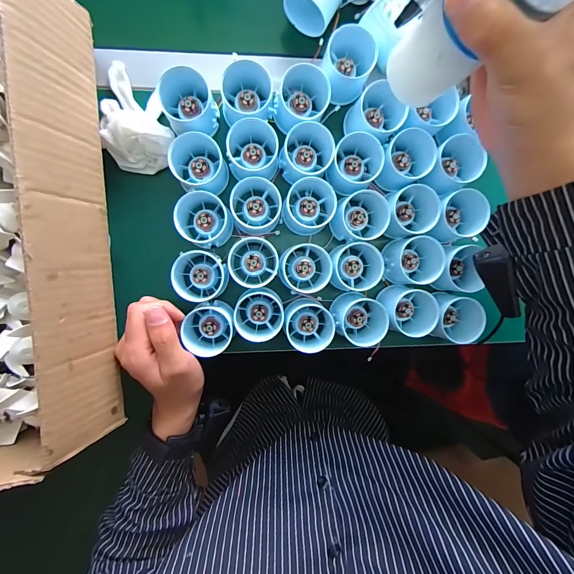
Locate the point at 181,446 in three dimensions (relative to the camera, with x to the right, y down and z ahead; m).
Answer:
(-0.117, 0.175, 0.347)

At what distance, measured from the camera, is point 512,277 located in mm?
290

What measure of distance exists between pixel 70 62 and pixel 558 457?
53.3 cm

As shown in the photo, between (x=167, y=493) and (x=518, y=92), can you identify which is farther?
(x=167, y=493)

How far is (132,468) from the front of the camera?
36.6 centimetres

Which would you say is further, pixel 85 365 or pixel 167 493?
pixel 167 493

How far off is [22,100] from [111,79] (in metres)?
0.133

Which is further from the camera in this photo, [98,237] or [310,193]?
[310,193]

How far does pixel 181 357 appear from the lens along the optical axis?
29.6 cm

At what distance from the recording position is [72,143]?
27.0 centimetres

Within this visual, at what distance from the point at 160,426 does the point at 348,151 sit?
36.7 cm

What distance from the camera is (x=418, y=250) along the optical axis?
0.374 metres

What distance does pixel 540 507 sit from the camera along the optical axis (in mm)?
283

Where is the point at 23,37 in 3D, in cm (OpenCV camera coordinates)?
(-19.5, -18.5, 23.3)

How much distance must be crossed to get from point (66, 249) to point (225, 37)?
1.204 meters

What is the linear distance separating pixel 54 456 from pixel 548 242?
0.429m

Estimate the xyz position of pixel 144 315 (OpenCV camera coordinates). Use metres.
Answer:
(-0.131, 0.026, 0.288)

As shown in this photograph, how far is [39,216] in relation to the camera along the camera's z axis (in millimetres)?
239

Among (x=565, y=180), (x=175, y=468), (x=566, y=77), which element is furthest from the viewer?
(x=175, y=468)

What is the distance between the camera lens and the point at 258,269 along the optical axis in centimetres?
34.7

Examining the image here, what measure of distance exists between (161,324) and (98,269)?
3.15 inches

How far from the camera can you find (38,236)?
239 mm

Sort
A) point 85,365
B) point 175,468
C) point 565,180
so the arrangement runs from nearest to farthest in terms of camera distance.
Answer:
point 565,180, point 85,365, point 175,468
